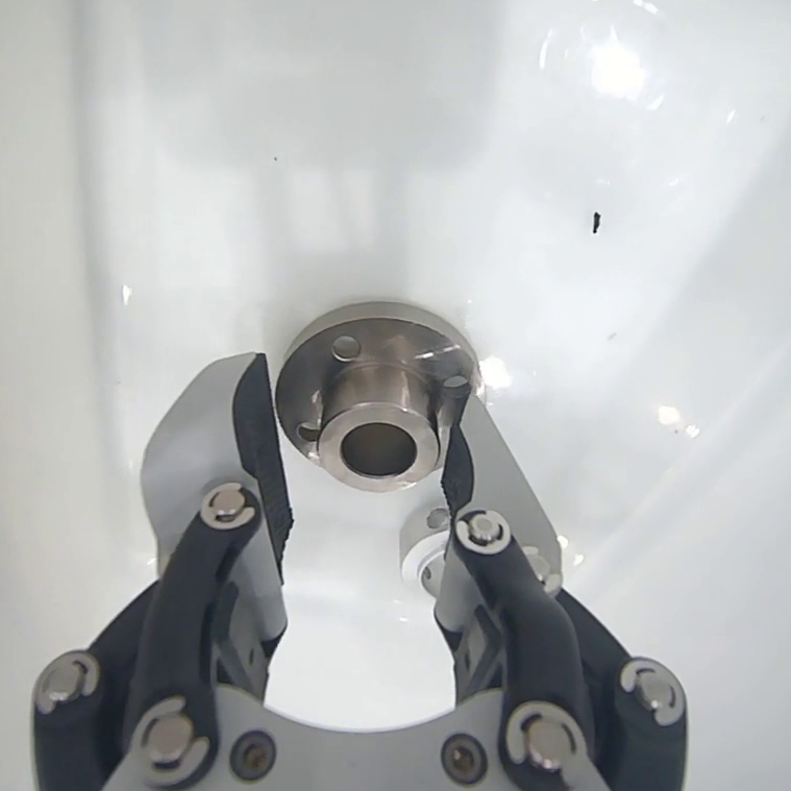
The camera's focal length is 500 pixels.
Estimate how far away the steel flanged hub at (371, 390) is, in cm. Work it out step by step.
Real size ≈ 4.6 cm
Opposite edges: (333, 477), (410, 306)
Size in pixels = √((410 - 333)² + (477 - 306)²) = 188 px
Distance = focal length · real size / size in pixels = 500 · 4.6 / 188 = 12.2 cm
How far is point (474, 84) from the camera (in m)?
0.09
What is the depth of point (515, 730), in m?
0.06
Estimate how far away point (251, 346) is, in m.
0.13
